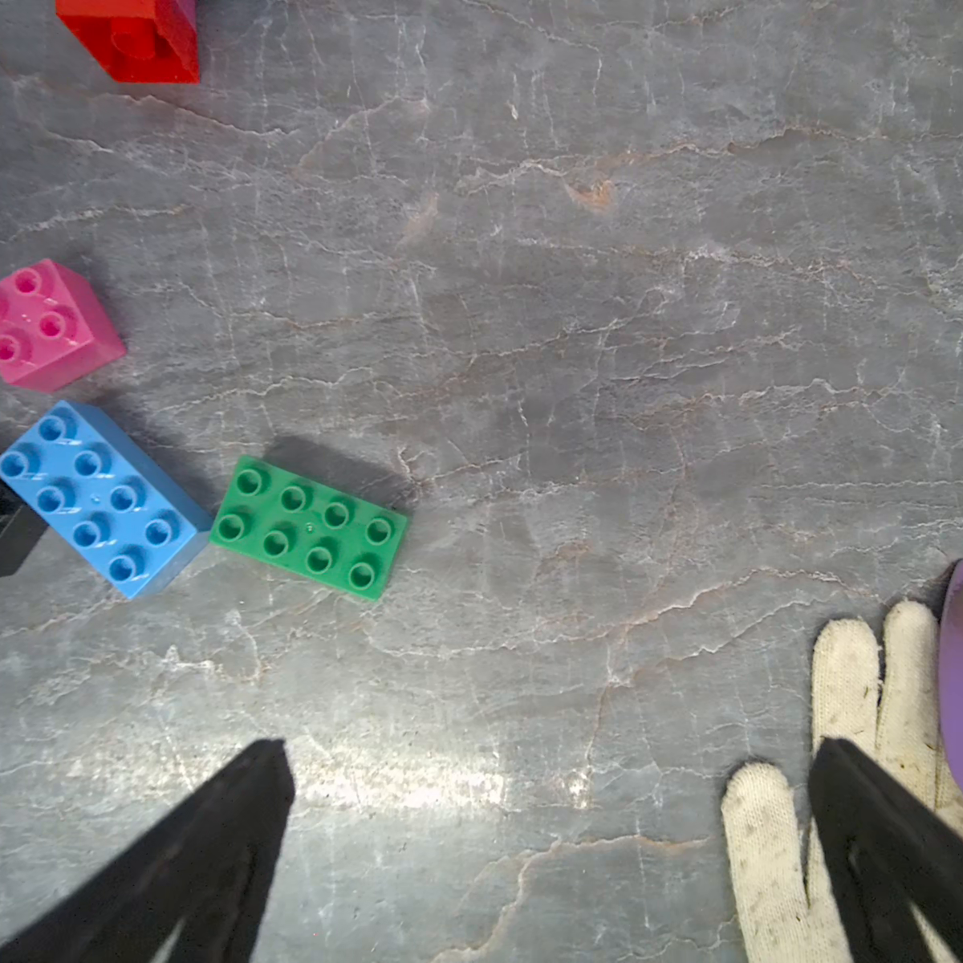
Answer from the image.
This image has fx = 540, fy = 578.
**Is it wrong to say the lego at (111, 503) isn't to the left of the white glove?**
yes

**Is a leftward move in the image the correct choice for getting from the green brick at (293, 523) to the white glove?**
no

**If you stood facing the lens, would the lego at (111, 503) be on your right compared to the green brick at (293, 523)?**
yes

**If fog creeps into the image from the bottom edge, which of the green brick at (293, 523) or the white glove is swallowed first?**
the white glove

